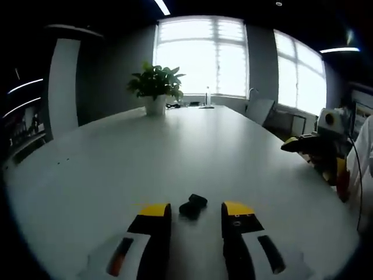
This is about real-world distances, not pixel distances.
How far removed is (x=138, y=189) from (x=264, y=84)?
244.9 centimetres

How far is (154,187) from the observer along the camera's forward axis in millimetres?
152

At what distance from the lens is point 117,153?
244 mm

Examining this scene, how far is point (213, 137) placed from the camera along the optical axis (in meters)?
0.336

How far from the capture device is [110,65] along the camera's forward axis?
68.96 inches

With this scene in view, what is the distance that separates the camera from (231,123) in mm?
511

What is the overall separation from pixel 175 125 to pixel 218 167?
0.310 meters

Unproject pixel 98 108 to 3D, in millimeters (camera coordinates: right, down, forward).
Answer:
(-2117, -876, 2112)

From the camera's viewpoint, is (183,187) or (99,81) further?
(99,81)

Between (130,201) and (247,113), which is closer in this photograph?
(130,201)

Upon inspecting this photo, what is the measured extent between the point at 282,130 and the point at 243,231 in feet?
8.289

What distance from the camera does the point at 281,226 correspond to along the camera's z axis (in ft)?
0.280

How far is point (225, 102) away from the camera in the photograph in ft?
6.575

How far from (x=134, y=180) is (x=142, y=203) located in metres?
0.049

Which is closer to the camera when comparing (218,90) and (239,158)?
(239,158)

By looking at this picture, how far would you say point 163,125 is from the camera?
0.472 metres

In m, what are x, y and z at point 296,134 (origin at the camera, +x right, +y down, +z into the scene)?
(1.999, -0.236, 1.714)
